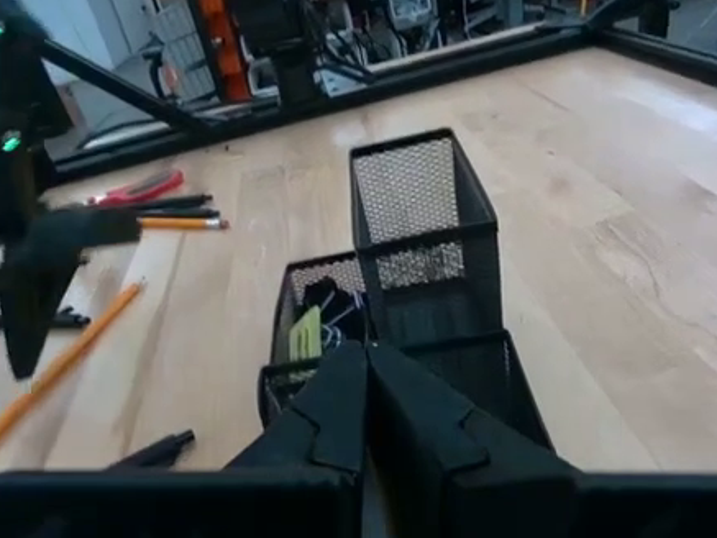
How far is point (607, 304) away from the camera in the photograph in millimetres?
296

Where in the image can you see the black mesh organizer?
(414, 286)

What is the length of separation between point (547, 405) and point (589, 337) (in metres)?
0.052

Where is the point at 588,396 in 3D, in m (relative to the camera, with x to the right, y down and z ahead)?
(0.103, 0.058, 0.248)

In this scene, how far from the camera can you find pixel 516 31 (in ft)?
2.412

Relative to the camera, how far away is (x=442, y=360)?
0.767 feet

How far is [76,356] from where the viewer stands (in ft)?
1.118

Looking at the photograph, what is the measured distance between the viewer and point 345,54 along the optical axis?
695 mm

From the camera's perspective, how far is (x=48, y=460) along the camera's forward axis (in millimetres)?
269

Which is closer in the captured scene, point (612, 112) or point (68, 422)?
point (68, 422)

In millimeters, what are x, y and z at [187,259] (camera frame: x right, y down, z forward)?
(-141, -7, 425)

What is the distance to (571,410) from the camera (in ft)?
0.797

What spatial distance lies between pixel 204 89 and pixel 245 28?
216.4cm

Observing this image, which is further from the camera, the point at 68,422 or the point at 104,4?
the point at 104,4

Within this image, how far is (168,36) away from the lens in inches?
97.80

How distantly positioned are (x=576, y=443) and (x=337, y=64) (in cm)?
57.2

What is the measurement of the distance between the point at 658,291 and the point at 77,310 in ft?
1.279

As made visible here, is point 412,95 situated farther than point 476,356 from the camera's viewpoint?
Yes
